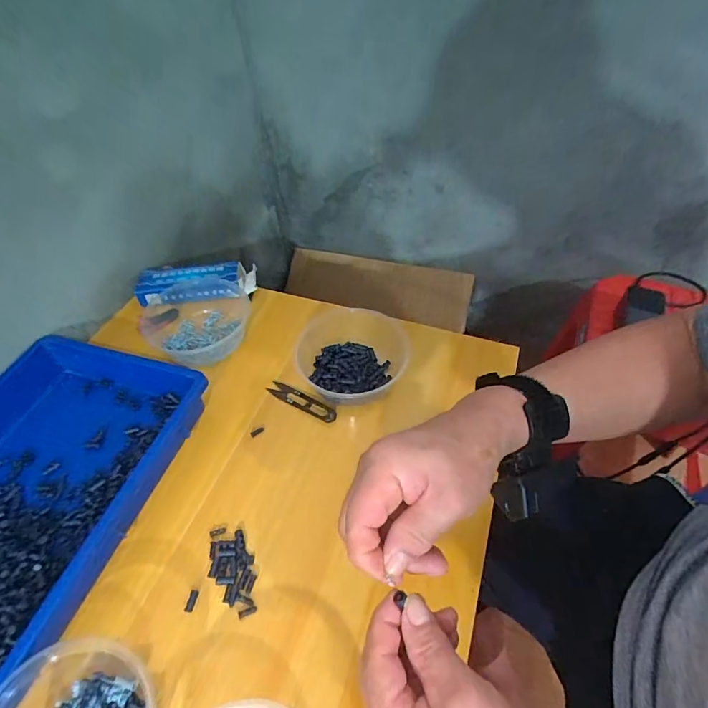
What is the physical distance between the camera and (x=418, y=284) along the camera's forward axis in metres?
1.054

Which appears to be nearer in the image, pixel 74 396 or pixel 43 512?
pixel 43 512

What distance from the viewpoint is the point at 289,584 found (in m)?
0.426

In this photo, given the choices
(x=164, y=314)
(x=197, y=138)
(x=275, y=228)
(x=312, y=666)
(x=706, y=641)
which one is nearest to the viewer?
(x=706, y=641)

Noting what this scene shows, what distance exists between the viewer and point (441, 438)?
276 millimetres

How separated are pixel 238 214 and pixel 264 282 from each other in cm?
16.6

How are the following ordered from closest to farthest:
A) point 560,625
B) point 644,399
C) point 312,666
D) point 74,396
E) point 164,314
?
point 644,399 < point 312,666 < point 560,625 < point 74,396 < point 164,314

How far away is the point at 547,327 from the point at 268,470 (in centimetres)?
81.9

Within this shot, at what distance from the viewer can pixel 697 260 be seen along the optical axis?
0.869 metres

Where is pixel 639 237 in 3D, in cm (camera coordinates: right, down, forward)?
(54.1, -22.1, 83.5)

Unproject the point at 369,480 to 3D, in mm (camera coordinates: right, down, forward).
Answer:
(9, 76, 265)

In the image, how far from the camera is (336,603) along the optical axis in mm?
414

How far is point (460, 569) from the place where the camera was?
42.9 cm

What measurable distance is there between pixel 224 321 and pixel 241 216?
1.552ft

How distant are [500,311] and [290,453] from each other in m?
0.740

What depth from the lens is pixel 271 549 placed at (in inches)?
17.62

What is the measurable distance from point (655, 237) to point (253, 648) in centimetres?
92.9

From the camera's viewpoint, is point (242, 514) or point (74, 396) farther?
point (74, 396)

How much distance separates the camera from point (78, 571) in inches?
15.60

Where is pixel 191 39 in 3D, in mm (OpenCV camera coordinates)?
(-249, -482, 676)

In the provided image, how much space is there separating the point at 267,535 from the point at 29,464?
294mm

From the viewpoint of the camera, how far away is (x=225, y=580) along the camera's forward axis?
16.84 inches

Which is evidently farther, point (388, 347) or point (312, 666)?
point (388, 347)
